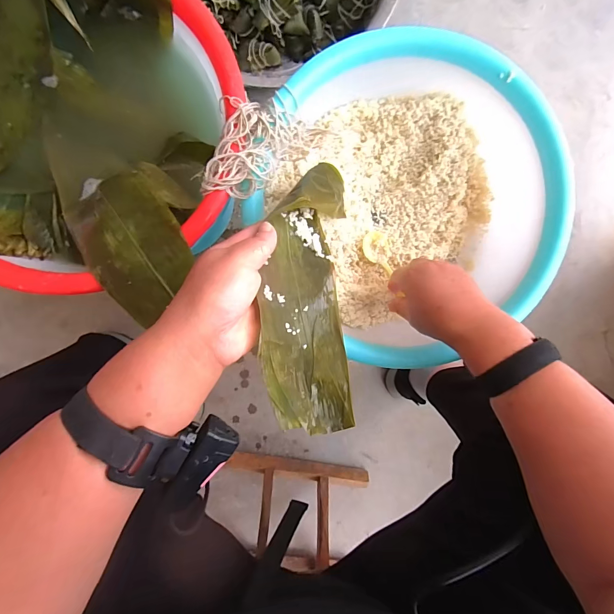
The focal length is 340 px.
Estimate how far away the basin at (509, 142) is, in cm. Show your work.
Edges: (361, 34), (456, 361)
True span ≈ 42.9 cm
Span in the image = √((456 − 361)² + (361 − 34)²) = 341 px
Distance from the camera = focal length × true span / span in the image = 340 × 42.9 / 341 = 42.8 cm
